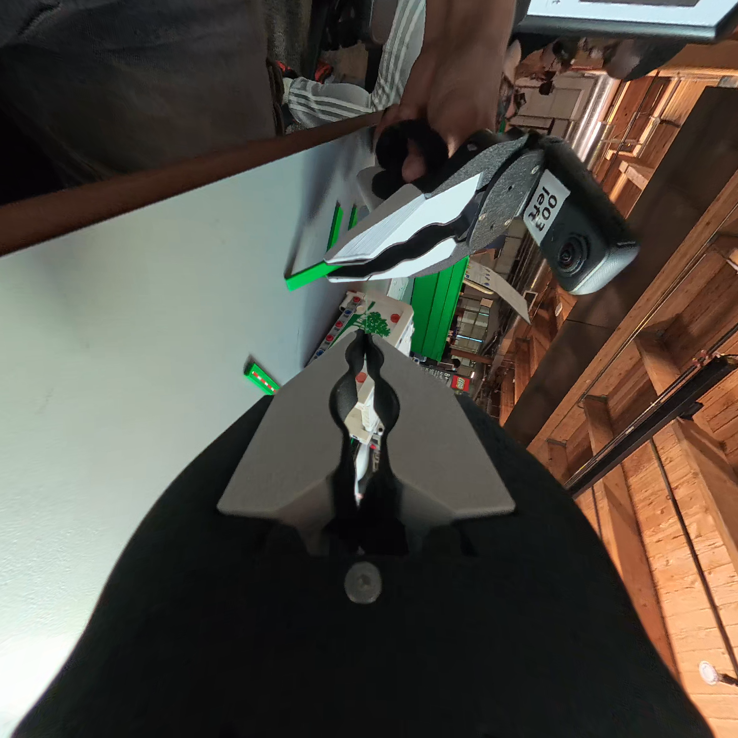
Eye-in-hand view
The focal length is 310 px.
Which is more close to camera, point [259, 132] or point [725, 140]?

point [259, 132]

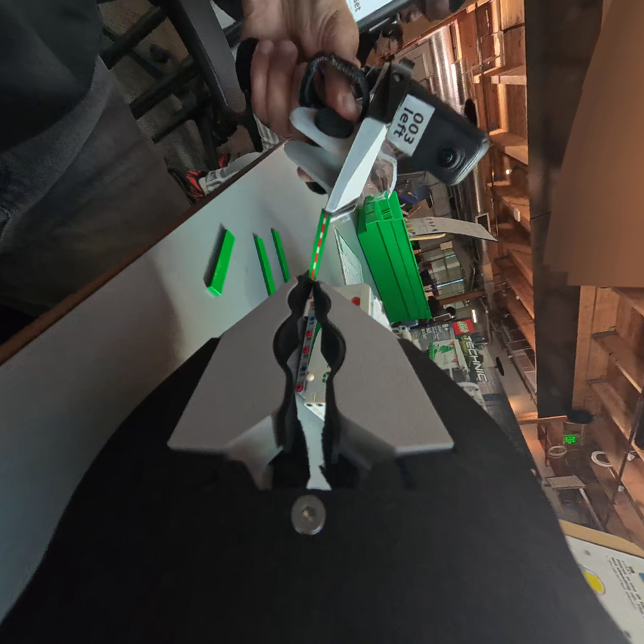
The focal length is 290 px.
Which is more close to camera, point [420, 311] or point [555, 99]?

point [420, 311]

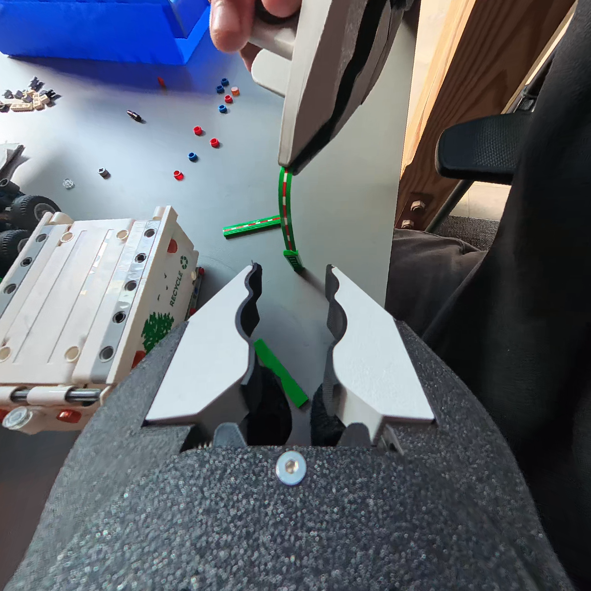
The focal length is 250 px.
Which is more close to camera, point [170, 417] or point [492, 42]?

point [170, 417]

